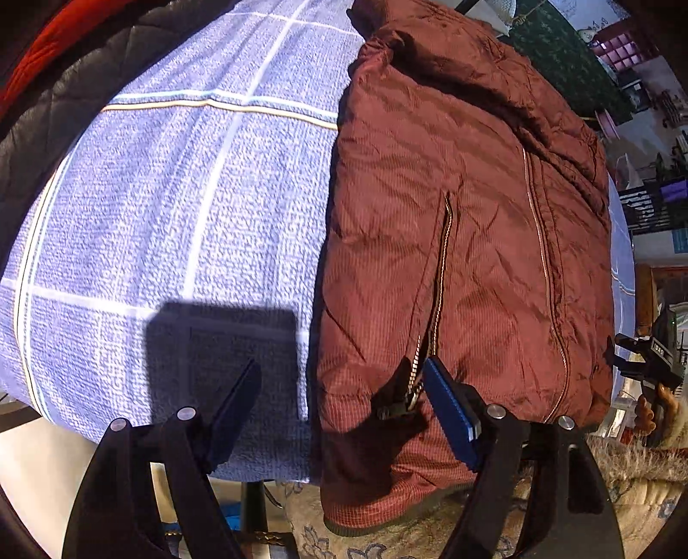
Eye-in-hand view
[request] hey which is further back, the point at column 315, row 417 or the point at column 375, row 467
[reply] point at column 315, row 417
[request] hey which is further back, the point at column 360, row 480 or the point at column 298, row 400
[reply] point at column 298, row 400
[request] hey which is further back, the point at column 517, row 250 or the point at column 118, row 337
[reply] point at column 517, row 250
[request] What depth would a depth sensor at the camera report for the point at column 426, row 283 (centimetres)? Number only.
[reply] 16.1
